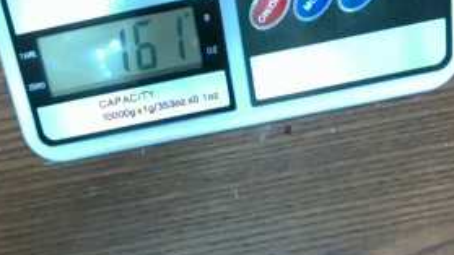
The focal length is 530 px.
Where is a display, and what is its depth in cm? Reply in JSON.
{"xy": [116, 54], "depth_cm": 17.4}
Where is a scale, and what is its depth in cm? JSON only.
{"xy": [210, 8], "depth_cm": 17.0}
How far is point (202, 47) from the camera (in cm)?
17.4
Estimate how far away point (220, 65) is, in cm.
17.6
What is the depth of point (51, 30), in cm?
17.2
